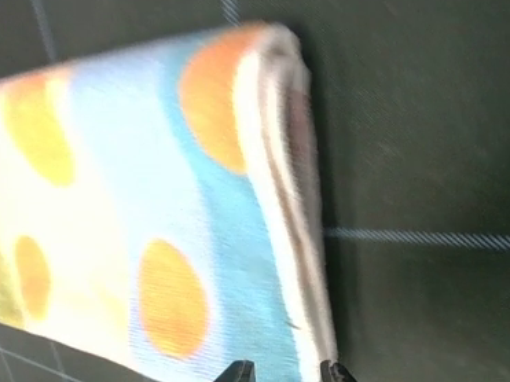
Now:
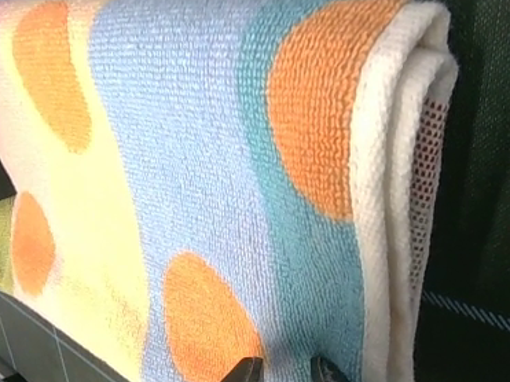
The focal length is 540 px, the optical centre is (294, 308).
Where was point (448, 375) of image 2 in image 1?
[354, 291]
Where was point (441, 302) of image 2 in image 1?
[336, 235]
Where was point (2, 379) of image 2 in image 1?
out of view
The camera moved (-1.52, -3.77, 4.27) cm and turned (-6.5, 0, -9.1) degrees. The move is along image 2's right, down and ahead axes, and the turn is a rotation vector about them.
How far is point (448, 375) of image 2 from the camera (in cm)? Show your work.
Match in image 1: (354, 291)
Lens distortion: small
Corrected for the turn = (354, 291) rotated by (6.5, 0, 9.1) degrees = (361, 239)
Parallax in y = 239 - 375 = -136 px
Pixels from centre = 239 - 308 = -69 px
Depth = (focal length × move down - pixels from centre × move ahead) / parallax = (540 × (-3.77) - (-69) × 4.27) / (-136) = (-2035.8 - (-294.63)) / (-136) = -1741.17 / (-136) = 12.8 cm
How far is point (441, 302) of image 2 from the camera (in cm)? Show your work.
Match in image 1: (336, 235)
Lens distortion: small
Corrected for the turn = (336, 235) rotated by (6.5, 0, 9.1) degrees = (353, 179)
Parallax in y = 179 - 302 = -123 px
Pixels from centre = 179 - 308 = -129 px
Depth = (focal length × move down - pixels from centre × move ahead) / parallax = (540 × (-3.77) - (-129) × 4.27) / (-123) = (-2035.8 - (-550.83)) / (-123) = -1484.97 / (-123) = 12.1 cm
